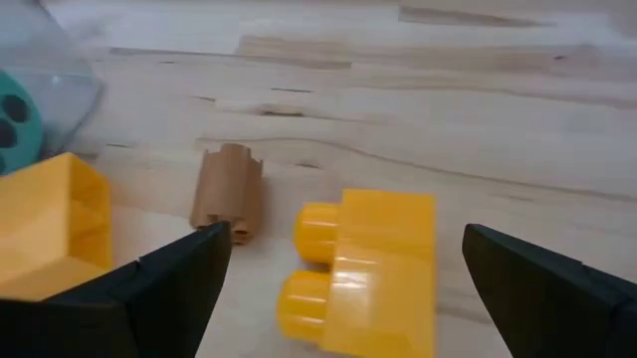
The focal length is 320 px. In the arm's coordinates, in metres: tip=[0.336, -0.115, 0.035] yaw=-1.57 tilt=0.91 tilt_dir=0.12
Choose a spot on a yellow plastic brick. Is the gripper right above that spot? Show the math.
Yellow plastic brick: at (368, 264)
Where the gripper would land: (352, 253)
Gap right in the image: about 0.006 m
Gap up in the image: about -0.005 m
Image right, in the arm's axes = (cos(yaw), sin(yaw)) = (cos(-1.57), sin(-1.57)) = (0.001, -1.000)
Image up, in the arm's axes = (-sin(yaw), cos(yaw)) = (1.000, 0.001)
Move = gap right * image right + gap up * image up = 0.006 * (0.001, -1.000) + (-0.005) * (1.000, 0.001) = (-0.005, -0.006) m
New position = tip + move = (0.336, -0.115) + (-0.005, -0.006) = (0.331, -0.121) m
Distance to move = sqrt((-0.005)^2 + (-0.006)^2) = 0.008 m
Lined up (within 0.02 m)? 0.008 < 0.02, so yes
